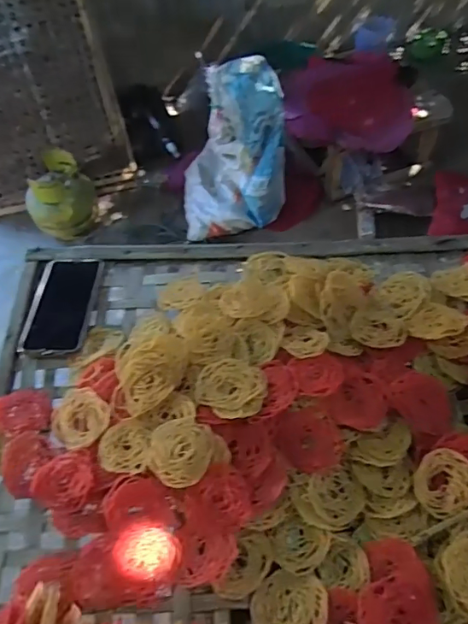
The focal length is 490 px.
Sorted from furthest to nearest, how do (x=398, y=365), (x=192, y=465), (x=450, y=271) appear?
1. (x=450, y=271)
2. (x=398, y=365)
3. (x=192, y=465)

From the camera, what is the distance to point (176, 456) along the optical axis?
475 mm

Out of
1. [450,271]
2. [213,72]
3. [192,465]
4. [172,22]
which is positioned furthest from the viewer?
[172,22]

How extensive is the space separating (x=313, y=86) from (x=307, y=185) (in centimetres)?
45.3

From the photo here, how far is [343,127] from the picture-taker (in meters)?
2.035

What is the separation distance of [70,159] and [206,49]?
1.079 meters

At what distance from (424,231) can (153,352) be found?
1.615 m

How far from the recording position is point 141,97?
7.620ft

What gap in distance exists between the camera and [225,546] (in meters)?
0.456

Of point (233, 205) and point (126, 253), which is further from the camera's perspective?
point (233, 205)

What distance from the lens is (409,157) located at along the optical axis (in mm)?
2359

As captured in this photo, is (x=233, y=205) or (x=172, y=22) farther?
(x=172, y=22)

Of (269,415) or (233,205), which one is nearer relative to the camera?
(269,415)

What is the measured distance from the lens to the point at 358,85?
198.1 centimetres

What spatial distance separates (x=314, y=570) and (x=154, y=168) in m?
2.080

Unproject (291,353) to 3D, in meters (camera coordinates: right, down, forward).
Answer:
(0.064, 0.046, 0.541)

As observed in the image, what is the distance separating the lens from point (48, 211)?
1.916 meters

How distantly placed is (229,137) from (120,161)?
2.100 ft

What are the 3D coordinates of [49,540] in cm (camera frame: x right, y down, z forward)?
(-18.3, 22.6, 48.5)

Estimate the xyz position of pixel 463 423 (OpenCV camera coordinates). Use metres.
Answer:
(0.252, 0.123, 0.538)

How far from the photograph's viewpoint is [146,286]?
67.6 cm

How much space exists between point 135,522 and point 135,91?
2251 mm

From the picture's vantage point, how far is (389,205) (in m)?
1.831
